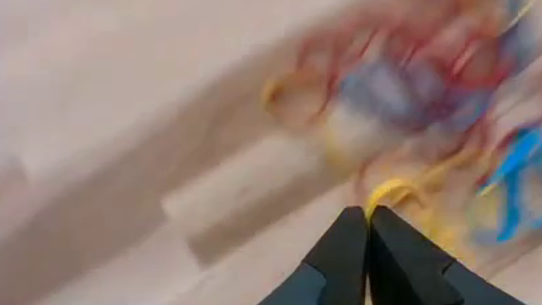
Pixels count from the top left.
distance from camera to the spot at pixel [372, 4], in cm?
Depth: 24.3 centimeters.
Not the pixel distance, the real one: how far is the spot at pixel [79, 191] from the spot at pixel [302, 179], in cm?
My estimate is 11.8 centimeters.
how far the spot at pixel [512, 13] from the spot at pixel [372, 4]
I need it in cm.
Somewhere around 8.8 centimeters.
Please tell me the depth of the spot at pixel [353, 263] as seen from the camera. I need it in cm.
It's 7.2 centimeters away.
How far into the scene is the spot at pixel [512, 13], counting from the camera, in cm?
Its depth is about 24.5 centimeters.
